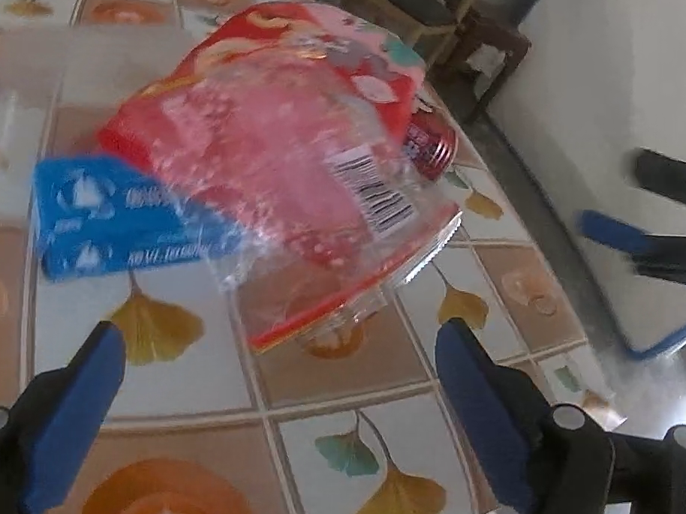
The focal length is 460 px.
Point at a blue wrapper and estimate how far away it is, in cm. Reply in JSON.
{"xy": [102, 218], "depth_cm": 18.2}
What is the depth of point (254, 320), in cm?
21.8
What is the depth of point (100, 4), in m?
0.39
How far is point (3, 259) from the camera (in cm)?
18.4
